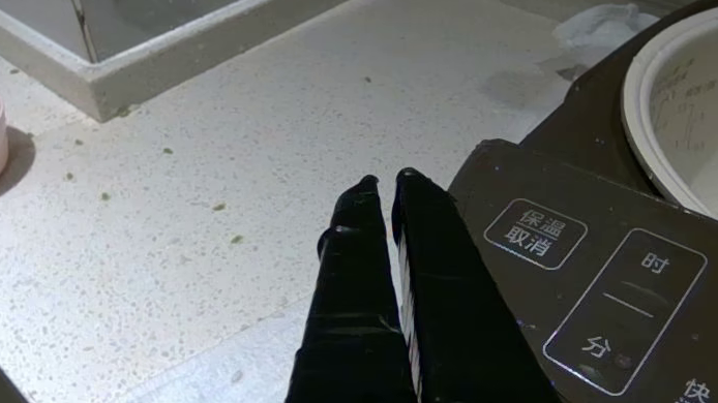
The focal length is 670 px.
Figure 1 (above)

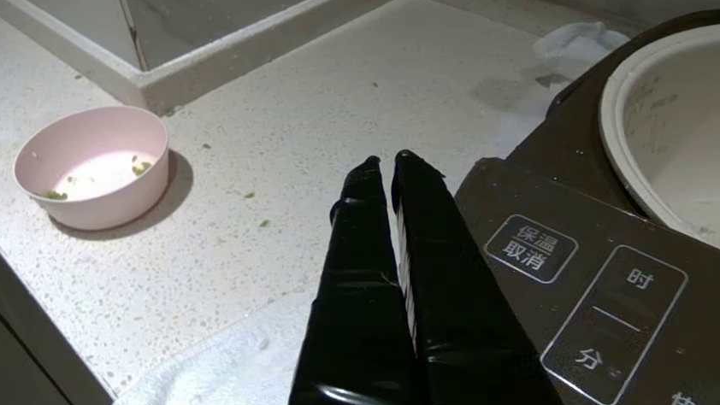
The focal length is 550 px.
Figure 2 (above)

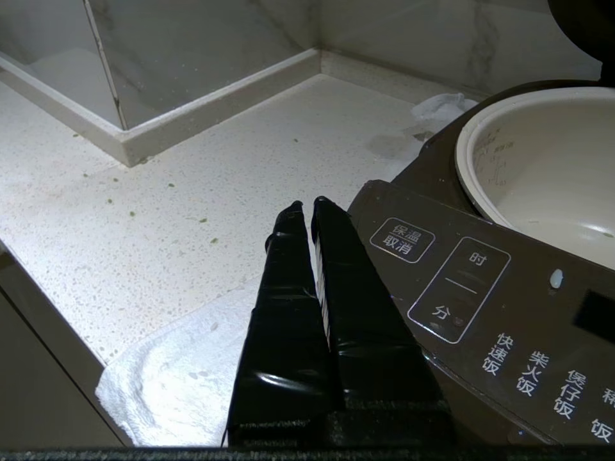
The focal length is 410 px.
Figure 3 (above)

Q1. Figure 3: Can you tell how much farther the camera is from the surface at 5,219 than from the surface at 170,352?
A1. 128 millimeters more distance.

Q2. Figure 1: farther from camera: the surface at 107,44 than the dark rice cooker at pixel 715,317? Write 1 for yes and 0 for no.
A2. 1

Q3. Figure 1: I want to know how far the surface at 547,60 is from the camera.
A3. It's 656 millimeters away.

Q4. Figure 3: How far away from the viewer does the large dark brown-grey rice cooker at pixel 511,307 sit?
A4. 149 millimeters, roughly.

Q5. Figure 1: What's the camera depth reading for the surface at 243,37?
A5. 665 millimeters, roughly.

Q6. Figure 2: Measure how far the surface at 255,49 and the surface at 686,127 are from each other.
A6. Roughly 449 millimeters in a straight line.

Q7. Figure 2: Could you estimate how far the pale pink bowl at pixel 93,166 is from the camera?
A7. It's 509 millimeters away.

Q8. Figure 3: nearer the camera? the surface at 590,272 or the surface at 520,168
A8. The surface at 590,272, by the look of it.

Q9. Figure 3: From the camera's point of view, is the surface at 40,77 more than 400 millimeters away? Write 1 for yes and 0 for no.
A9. 1

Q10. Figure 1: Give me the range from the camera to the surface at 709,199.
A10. Its depth is about 378 millimeters.

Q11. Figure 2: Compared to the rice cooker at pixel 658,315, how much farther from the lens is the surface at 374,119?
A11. It's 417 millimeters farther away.

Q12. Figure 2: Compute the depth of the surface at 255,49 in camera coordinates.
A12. It's about 628 millimeters away.

